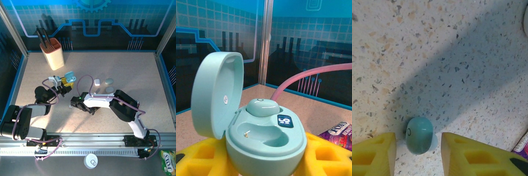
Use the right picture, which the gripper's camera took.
The physical width of the teal earbud located at (419, 134) comes out to 15 millimeters.
From the lens, the teal earbud located at (419, 134) is about 90 millimeters away.
